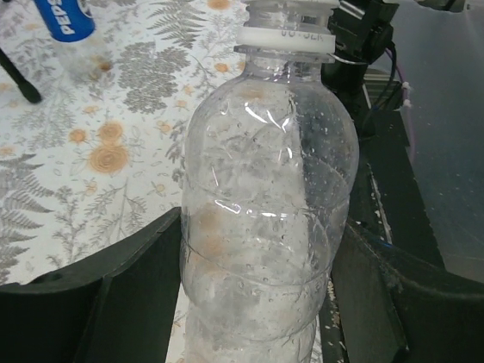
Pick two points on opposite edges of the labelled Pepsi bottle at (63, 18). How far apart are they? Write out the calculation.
Physical size ≈ 5.3 cm
Edges: (47, 26), (89, 7)
Size in pixels = √((89 - 47)² + (26 - 7)²) = 46 px
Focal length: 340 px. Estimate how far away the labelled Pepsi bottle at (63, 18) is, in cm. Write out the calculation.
Distance = focal length × physical size / size in pixels = 340 × 5.3 / 46 = 39.2 cm
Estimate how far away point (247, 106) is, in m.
0.097
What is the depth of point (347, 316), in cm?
11.3
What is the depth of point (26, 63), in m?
0.480
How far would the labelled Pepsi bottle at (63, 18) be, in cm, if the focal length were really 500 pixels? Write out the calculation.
Distance = focal length × physical size / size in pixels = 500 × 5.3 / 46 = 57.6 cm
